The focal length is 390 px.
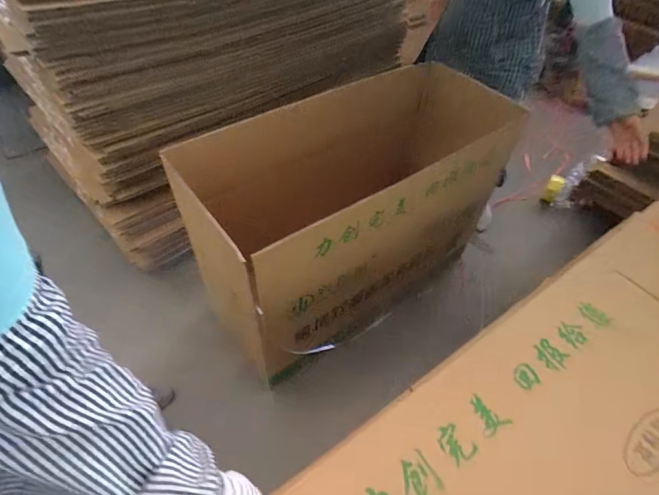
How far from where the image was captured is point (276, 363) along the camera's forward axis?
1.26 meters

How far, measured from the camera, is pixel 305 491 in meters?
0.55

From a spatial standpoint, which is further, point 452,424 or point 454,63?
point 454,63

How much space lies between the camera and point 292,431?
1329 millimetres

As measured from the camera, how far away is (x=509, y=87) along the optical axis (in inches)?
61.31

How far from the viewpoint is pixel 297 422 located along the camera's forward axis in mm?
1323

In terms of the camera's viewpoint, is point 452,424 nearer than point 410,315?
Yes

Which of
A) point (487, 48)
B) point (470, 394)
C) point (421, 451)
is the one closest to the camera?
point (421, 451)

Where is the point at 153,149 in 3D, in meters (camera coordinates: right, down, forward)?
(-0.581, -0.323, 1.281)

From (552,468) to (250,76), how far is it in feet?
4.46

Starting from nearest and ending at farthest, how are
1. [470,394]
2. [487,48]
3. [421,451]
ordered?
[421,451] → [470,394] → [487,48]

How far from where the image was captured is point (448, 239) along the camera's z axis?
1.37 meters

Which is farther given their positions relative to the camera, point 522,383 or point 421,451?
point 522,383

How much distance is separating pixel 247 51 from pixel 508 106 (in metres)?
0.88

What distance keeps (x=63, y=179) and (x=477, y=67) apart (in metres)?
1.69

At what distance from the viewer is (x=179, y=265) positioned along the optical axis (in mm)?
1440

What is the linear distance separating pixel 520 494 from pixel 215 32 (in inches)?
52.67

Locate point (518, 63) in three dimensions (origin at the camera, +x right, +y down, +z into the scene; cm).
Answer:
(72.9, -70.9, 149.6)

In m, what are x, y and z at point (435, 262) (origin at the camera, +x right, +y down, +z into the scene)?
(0.384, 0.053, 1.411)

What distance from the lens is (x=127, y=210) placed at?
4.492 ft

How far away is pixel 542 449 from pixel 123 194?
1339mm

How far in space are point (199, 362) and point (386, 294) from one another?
2.257 feet

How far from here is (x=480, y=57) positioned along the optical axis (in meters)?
1.49
